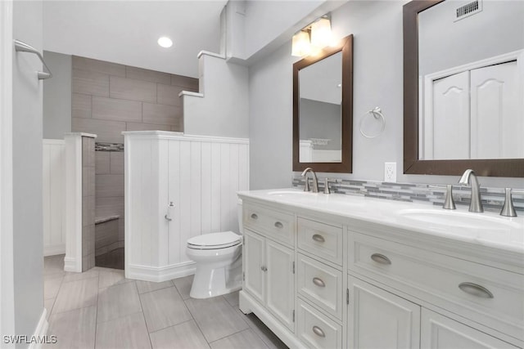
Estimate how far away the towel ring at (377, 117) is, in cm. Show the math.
Edges: (374, 107), (373, 138)
True size ≈ 18.7 cm
Size in the image = √((374 − 373)² + (138 − 107)²) = 31 px
Focal length ≈ 260 px
Depth = focal length × true size / size in the image = 260 × 18.7 / 31 = 156.8 cm
